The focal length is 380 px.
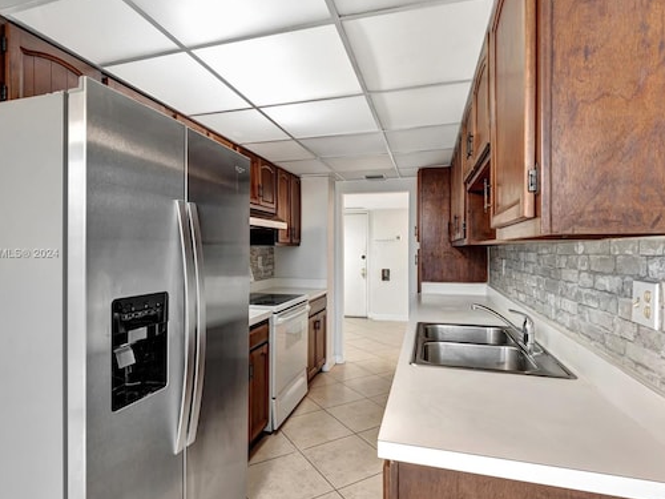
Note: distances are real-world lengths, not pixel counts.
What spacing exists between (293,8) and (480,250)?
2.98 m

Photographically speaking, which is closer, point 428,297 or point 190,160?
point 190,160

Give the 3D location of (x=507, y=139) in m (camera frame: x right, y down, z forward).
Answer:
(0.47, -0.30, 1.07)

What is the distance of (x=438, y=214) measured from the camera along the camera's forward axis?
378 cm

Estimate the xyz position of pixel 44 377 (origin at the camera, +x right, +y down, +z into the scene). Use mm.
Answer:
(-790, 350, 1002)

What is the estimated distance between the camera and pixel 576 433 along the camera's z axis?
0.97m

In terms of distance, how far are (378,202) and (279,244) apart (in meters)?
3.24

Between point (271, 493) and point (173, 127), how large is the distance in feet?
6.44

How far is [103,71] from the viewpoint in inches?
69.0

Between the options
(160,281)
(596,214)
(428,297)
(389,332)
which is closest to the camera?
(596,214)

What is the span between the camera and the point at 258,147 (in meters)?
3.10

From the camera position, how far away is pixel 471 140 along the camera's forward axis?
2115mm

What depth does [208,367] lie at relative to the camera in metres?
1.52

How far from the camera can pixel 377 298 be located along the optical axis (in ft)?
23.8

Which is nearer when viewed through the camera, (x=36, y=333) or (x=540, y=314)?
(x=36, y=333)

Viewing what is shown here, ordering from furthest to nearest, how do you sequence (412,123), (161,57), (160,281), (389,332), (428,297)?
(389,332) → (428,297) → (412,123) → (161,57) → (160,281)

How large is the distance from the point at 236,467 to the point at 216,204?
1.24 m

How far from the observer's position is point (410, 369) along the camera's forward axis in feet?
4.80

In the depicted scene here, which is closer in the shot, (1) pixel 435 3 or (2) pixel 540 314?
(1) pixel 435 3

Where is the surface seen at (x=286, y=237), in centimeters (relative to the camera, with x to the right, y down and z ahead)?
(-49, -12, 398)

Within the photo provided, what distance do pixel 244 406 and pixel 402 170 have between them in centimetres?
299

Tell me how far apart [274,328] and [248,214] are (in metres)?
1.10

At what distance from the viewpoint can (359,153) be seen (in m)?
3.35
